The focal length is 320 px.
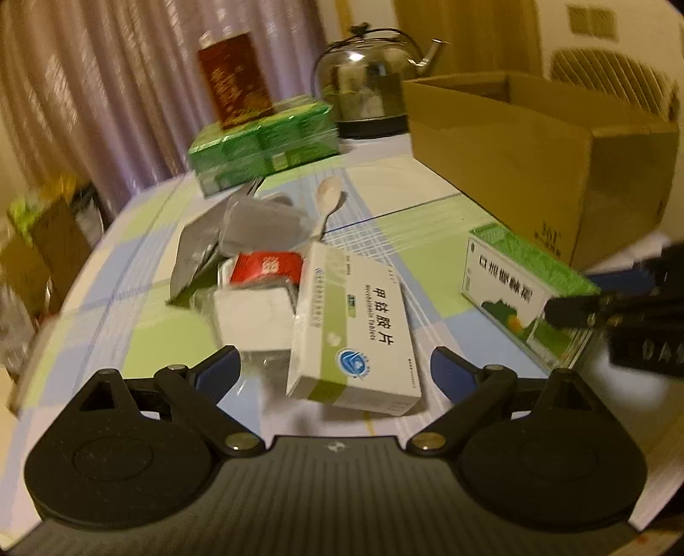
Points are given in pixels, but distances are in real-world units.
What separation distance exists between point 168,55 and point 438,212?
147.2 centimetres

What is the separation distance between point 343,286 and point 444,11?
2.616 feet

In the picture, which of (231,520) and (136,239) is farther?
(136,239)

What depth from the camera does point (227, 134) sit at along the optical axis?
19.47 inches

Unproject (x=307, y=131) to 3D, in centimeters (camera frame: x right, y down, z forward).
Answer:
(-4.9, -23.8, 50.2)

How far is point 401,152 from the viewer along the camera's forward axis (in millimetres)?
498

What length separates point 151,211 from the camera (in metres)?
0.57

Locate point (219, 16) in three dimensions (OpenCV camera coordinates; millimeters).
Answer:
(-531, -1160, 1030)

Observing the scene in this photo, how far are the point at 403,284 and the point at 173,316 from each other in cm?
22.9

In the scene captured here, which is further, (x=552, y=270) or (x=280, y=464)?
(x=552, y=270)

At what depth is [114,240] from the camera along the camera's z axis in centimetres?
51.5

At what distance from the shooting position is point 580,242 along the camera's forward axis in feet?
0.62

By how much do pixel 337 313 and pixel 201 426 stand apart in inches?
4.76

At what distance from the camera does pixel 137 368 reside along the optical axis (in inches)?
9.72

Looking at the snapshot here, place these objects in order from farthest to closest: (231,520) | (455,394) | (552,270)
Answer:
(552,270) → (455,394) → (231,520)

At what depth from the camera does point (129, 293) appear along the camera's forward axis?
354mm

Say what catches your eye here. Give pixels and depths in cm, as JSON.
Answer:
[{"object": "white pad packet", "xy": [252, 321], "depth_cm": 19.7}, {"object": "white tablet box", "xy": [355, 334], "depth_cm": 17.3}, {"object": "carton", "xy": [535, 163], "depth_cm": 20.8}]

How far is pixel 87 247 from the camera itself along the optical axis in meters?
1.07
